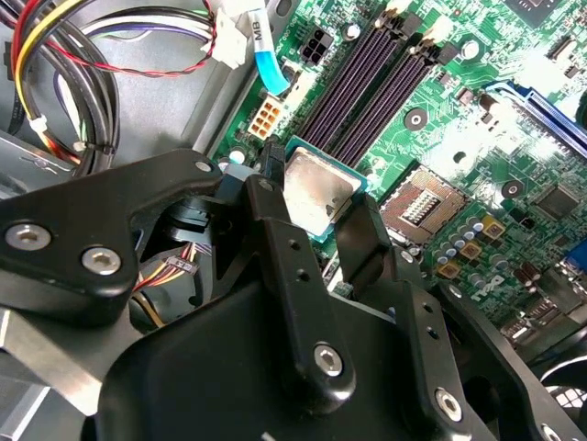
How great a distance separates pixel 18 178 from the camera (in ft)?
0.525

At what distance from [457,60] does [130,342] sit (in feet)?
0.594

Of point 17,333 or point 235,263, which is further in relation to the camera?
point 235,263

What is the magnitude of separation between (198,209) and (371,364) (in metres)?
0.062

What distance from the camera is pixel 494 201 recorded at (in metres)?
0.212

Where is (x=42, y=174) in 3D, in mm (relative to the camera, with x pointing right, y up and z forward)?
(-110, 20, 159)

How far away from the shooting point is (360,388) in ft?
0.234

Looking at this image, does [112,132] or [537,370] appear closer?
[112,132]

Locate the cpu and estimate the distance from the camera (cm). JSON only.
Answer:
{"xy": [316, 190], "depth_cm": 15.2}

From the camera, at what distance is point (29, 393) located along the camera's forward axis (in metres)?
0.331

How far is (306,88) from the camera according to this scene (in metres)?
0.177

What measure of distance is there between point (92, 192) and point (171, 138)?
14.1 cm

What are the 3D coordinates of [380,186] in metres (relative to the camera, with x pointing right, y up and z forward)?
(0.050, 0.018, 0.208)

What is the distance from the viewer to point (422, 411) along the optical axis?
6.7cm

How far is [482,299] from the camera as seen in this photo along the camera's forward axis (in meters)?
0.252

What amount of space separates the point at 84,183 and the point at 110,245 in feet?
0.066

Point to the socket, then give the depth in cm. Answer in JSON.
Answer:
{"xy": [423, 204], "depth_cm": 21.3}

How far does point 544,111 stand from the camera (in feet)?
0.586

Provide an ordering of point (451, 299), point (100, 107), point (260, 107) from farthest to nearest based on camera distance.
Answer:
point (260, 107)
point (100, 107)
point (451, 299)
